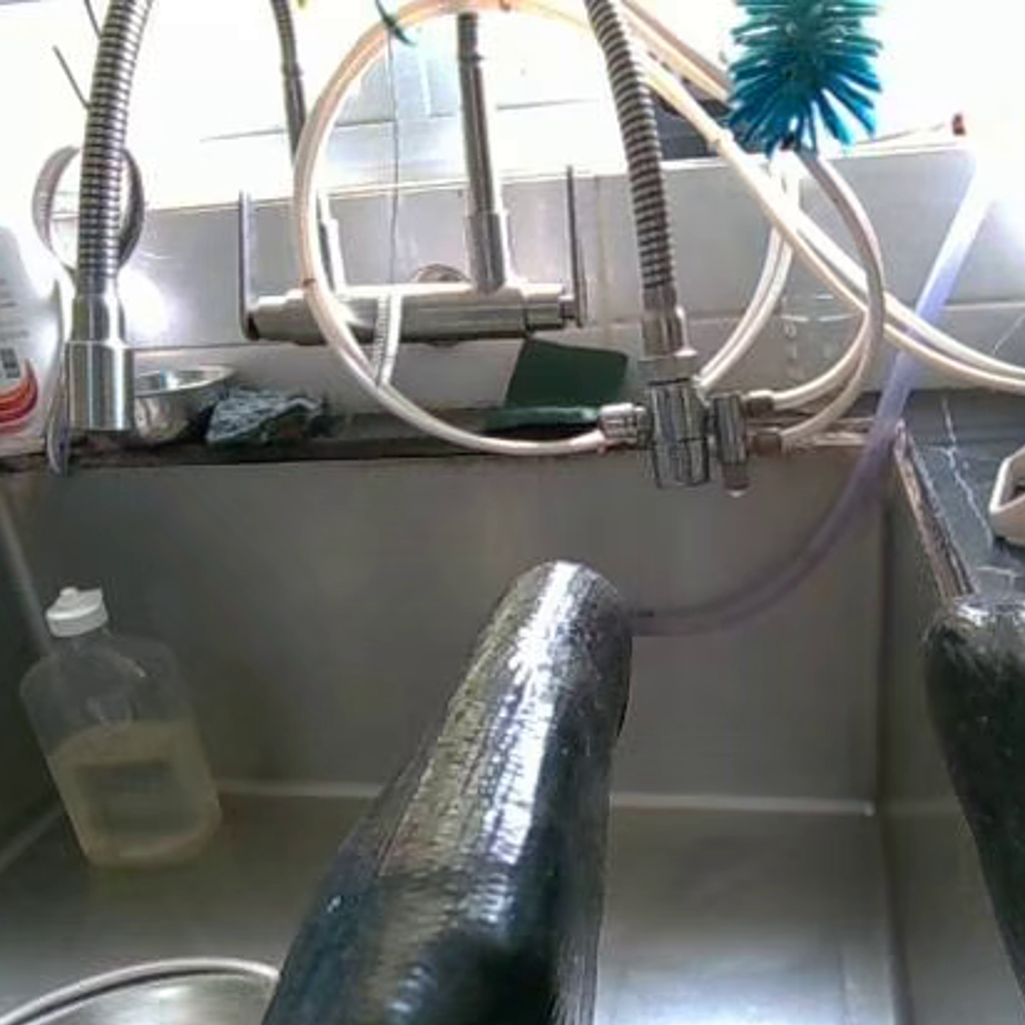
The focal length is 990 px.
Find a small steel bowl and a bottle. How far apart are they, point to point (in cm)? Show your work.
Small steel bowl: pixel (175, 399), depth ≈ 56.3 cm
Bottle: pixel (103, 697), depth ≈ 56.0 cm
Offset in the image plane ≈ 17.5 cm
Depth offset = 56.3 - 56.0 = 0.3 cm
Distance = √(offset in the image plane² + depth offset²) = √(17.5² + 0.3²) = 17.5 cm
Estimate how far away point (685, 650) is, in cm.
55.3
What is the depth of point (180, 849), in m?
0.59
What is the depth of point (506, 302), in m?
0.52
